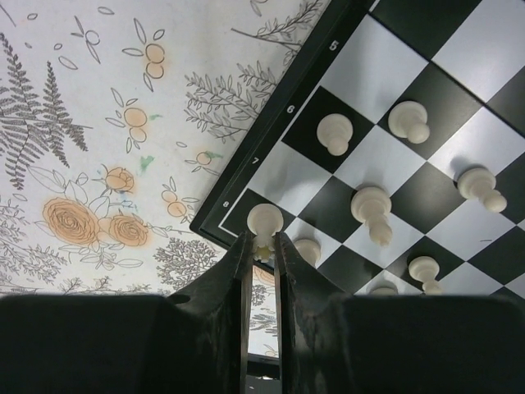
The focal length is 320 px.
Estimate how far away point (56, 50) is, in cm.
16.1
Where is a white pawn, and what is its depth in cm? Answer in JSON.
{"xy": [371, 205], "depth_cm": 15.7}
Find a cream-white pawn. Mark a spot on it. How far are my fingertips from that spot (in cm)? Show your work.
Where the fingertips would meet: pixel (261, 242), depth ≈ 14.9 cm
Cream-white pawn: pixel (423, 268), depth ≈ 17.8 cm
Ahead = object depth - fingertip depth = 17.8 - 14.9 = 2.9 cm
Right of the fingertips ≈ 9.0 cm
Down from the fingertips ≈ 1.9 cm
Distance = √(ahead² + right² + down²) = √(2.9² + 9.0² + 1.9²) = 9.6 cm
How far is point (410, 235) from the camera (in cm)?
17.5
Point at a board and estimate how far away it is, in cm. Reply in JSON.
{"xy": [451, 57], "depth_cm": 12.9}
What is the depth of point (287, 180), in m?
0.166
